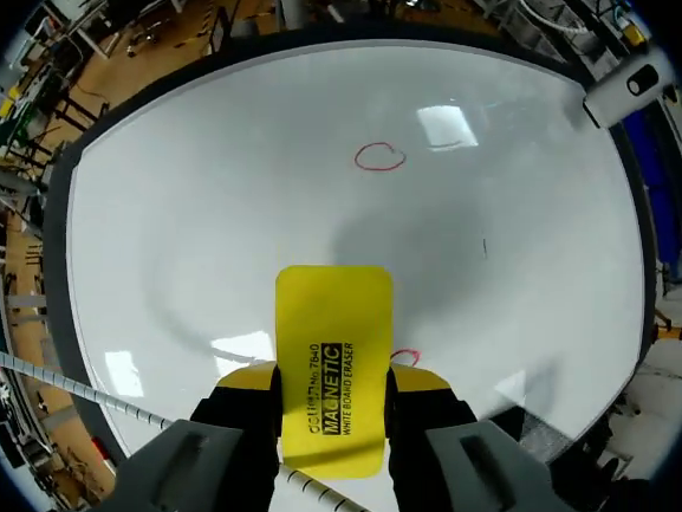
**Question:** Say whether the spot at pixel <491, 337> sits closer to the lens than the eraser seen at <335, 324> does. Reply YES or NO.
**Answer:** NO

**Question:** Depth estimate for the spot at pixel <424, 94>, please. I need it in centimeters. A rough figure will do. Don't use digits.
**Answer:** nineteen centimetres

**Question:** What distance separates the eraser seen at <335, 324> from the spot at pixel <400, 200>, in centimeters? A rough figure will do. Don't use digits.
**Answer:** twelve centimetres

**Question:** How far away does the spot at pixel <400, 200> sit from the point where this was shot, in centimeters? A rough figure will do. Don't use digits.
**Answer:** eighteen centimetres

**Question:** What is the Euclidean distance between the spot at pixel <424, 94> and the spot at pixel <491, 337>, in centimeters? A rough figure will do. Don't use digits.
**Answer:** twenty-two centimetres

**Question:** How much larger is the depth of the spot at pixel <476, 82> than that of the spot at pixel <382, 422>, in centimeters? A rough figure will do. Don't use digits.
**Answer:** eleven centimetres

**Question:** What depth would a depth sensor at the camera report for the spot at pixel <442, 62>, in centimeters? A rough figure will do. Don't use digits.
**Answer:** nineteen centimetres

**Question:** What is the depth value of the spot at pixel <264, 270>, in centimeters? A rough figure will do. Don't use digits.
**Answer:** seventeen centimetres

